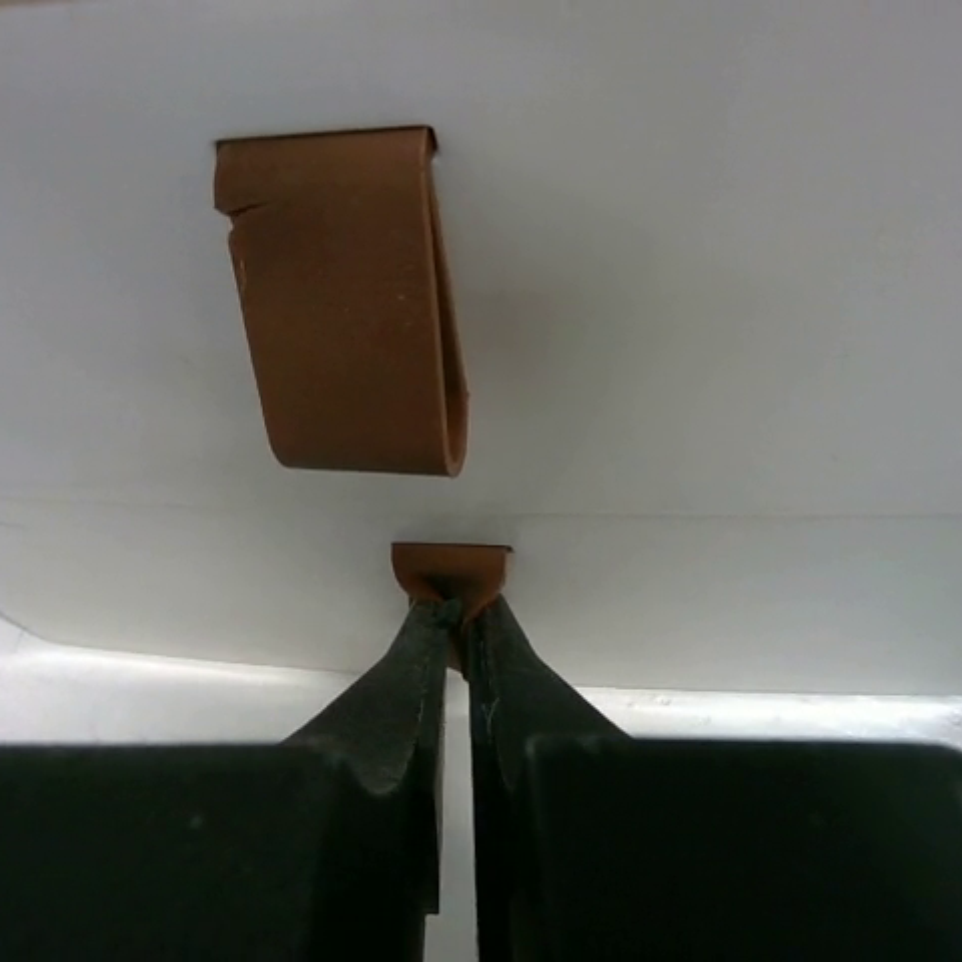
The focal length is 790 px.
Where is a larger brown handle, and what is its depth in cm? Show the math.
Pixel: (337, 229)
Edges: (320, 135), (363, 469)
Size in pixels = √((363 − 320)² + (469 − 135)²) = 337 px
Physical size ≈ 3.6 cm
Depth = focal length × physical size ÷ size in pixels = 790 × 3.6 ÷ 337 = 8.4 cm
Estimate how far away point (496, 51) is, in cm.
6.8
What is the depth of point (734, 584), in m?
0.137
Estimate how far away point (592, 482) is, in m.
0.117
